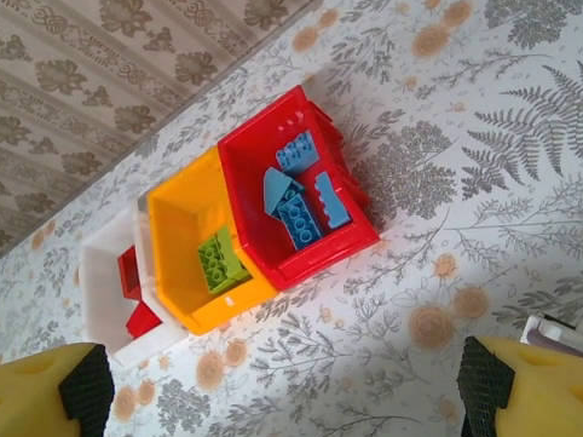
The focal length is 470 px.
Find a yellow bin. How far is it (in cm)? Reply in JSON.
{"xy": [188, 206], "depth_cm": 61.6}
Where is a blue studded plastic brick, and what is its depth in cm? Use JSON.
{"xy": [336, 212], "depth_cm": 47.6}
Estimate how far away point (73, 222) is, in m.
0.819
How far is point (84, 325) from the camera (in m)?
0.584
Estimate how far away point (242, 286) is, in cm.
49.9
